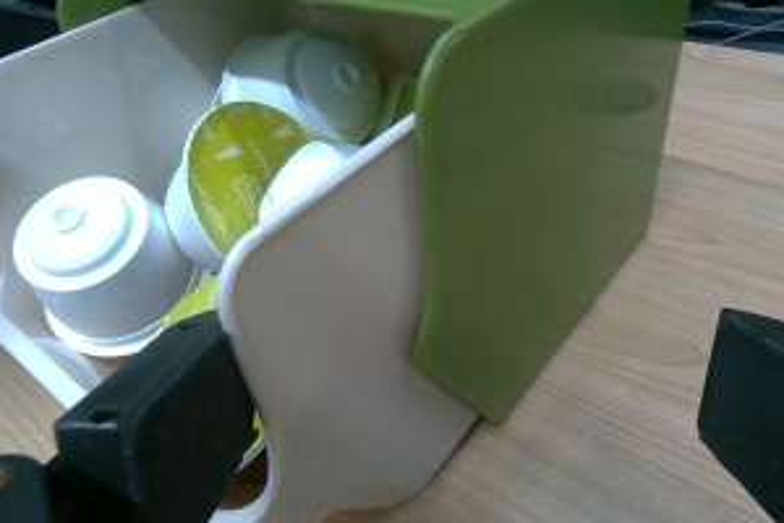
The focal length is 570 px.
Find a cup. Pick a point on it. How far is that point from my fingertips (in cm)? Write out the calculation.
Where the fingertips would meet: at (464, 346), depth ≈ 11.2 cm
Cup: at (108, 270), depth ≈ 15.5 cm
Ahead = object depth − fingertip depth = 15.5 − 11.2 = 4.3 cm
Right of the fingertips ≈ -9.4 cm
Down from the fingertips ≈ -1.8 cm
Straight-line distance = √(ahead² + right² + down²) = √(4.3² + (-9.4)² + (-1.8)²) = 10.5 cm
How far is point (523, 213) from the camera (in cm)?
14.2
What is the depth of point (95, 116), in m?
0.177
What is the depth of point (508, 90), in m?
0.114
